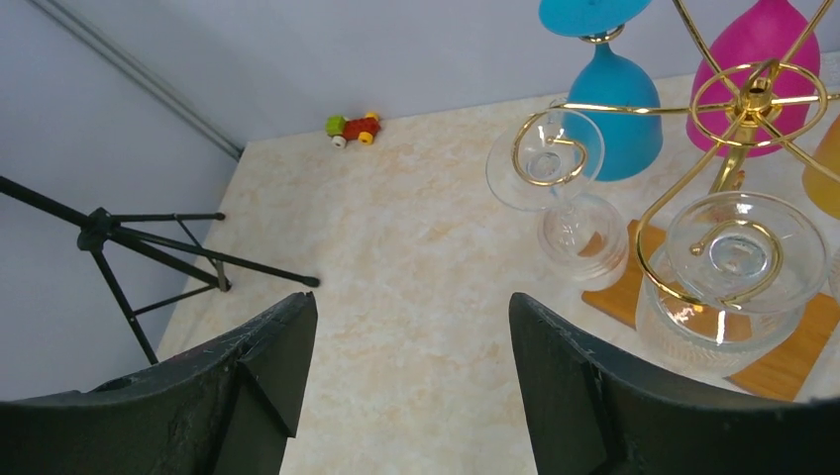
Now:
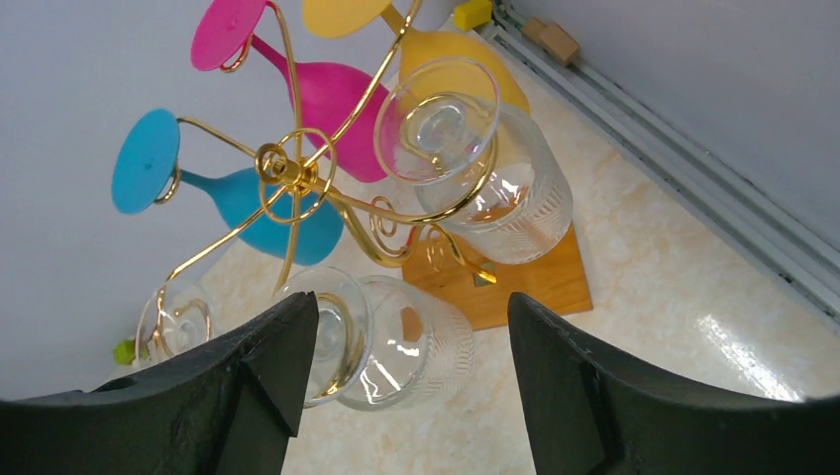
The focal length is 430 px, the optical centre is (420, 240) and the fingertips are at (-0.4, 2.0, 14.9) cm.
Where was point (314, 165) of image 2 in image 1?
[778, 108]
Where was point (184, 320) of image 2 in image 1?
[553, 150]
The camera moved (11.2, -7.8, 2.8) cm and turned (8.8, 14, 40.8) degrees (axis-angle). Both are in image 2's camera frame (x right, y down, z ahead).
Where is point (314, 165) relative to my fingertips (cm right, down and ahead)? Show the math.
Same point in image 1: (778, 108)
Lens distortion: small
With the camera's turn undone = (778, 108) rotated by (-8.8, -14, -40.8) degrees = (504, 51)
Disparity in x = 504 - 314 = 190 px
Pixels from centre = 504 - 420 = 84 px
Depth = (focal length · move right - pixels from centre · move ahead) / disparity = (430 · 11.2 - 84 · 2.8) / 190 = (4816 - 235.2) / 190 = 4580.8 / 190 = 24.1 cm
Right of the camera = (x - centre x) · depth / focal length = (314 - 420) · 24.1 / 430 = -5.9 cm
Down from the camera = (y - centre y) · depth / focal length = (165 - 240) · 24.1 / 430 = -4.2 cm
From the fingertips = (right, down, depth) - fingertips = (-5.9, -4.2, 24.1) - (-0.4, 2.0, 14.9) = (-5.5, -6.2, 9.2) cm
Between the fingers? no
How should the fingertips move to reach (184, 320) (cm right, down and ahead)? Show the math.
Same point in image 1: (553, 150)
Lens distortion: small
With the camera's turn undone = (553, 150) rotated by (-8.8, -14, -40.8) degrees = (387, 188)
Disparity in x = 387 - 184 = 203 px
Pixels from centre = 387 - 420 = -33 px
Depth = (focal length · move right - pixels from centre · move ahead) / disparity = (430 · 11.2 - (-33) · 2.8) / 203 = (4816 - (-92.4)) / 203 = 4908.4 / 203 = 24.2 cm
Right of the camera = (x - centre x) · depth / focal length = (184 - 420) · 24.2 / 430 = -13.3 cm
Down from the camera = (y - centre y) · depth / focal length = (320 - 240) · 24.2 / 430 = 4.5 cm
From the fingertips = (right, down, depth) - fingertips = (-13.3, 4.5, 24.2) - (-0.4, 2.0, 14.9) = (-12.9, 2.5, 9.3) cm
Between the fingers? no
